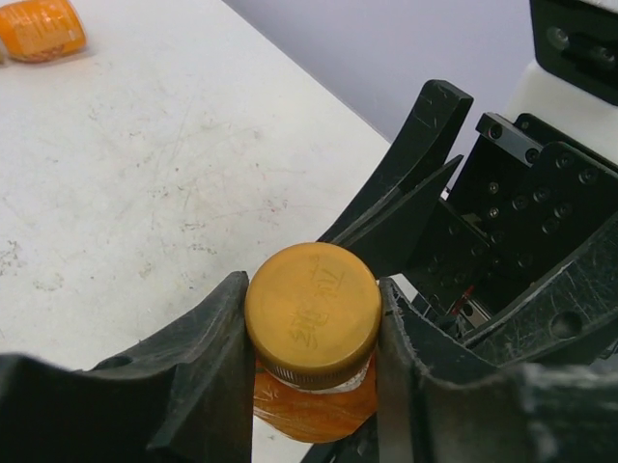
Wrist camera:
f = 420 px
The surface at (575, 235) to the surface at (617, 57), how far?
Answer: 0.061 m
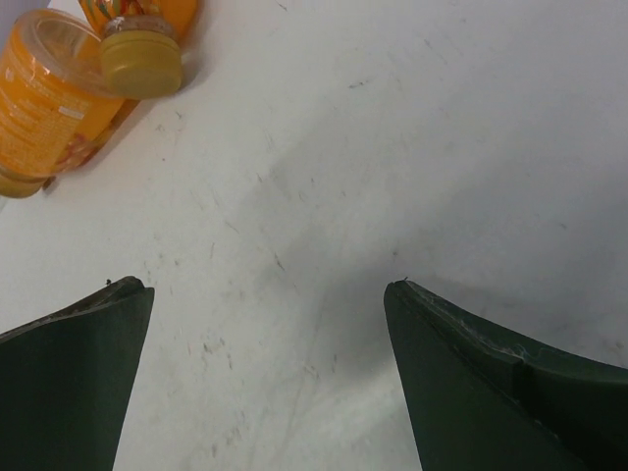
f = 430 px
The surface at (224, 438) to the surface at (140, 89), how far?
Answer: 0.183 m
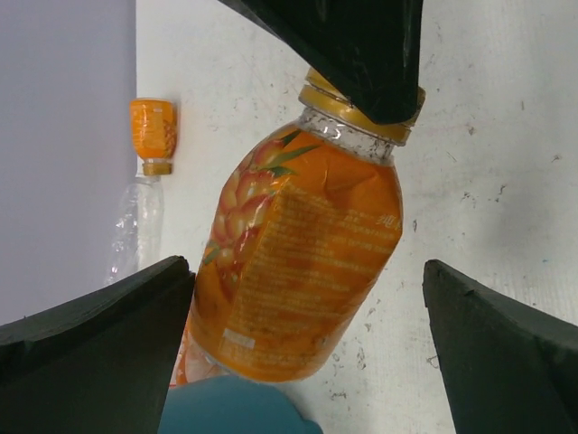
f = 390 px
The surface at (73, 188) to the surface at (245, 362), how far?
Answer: 0.645 m
